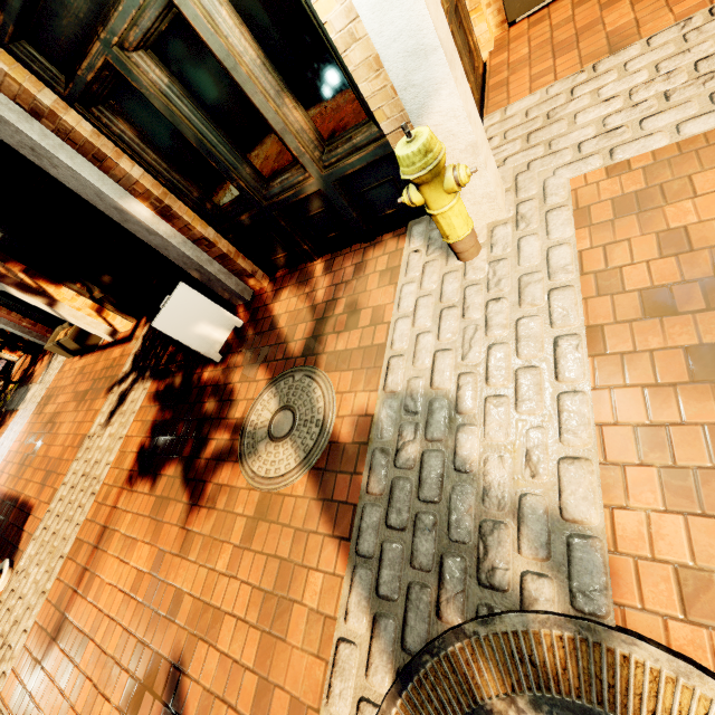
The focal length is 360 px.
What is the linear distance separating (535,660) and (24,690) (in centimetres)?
461

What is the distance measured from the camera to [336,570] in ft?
6.95

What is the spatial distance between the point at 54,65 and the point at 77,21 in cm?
50

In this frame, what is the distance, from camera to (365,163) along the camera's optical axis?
9.20 feet

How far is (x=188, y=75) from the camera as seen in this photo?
2627mm

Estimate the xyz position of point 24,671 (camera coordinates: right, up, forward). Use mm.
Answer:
(-3190, -3008, 3420)

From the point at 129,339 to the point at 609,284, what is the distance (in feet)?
22.9

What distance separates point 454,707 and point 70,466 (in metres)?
5.69

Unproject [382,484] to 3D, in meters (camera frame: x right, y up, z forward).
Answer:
(0.15, -0.78, 2.19)

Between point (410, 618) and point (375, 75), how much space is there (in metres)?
3.01

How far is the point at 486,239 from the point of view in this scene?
8.71 feet

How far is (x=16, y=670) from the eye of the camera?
3.51 m

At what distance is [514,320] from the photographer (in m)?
2.21

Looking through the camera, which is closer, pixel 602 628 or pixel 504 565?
pixel 602 628

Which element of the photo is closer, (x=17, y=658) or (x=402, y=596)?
(x=402, y=596)

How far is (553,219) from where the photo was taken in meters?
2.40

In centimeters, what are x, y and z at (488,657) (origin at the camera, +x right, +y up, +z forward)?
(56, -127, 152)

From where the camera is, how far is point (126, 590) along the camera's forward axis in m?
3.12

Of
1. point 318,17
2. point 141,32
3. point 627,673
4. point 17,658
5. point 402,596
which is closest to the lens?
point 627,673

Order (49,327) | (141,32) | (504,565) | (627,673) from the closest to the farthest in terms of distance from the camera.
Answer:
(627,673)
(504,565)
(141,32)
(49,327)

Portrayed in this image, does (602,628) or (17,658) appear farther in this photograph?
(17,658)

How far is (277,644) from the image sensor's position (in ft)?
6.93

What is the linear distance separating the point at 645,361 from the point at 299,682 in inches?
96.3
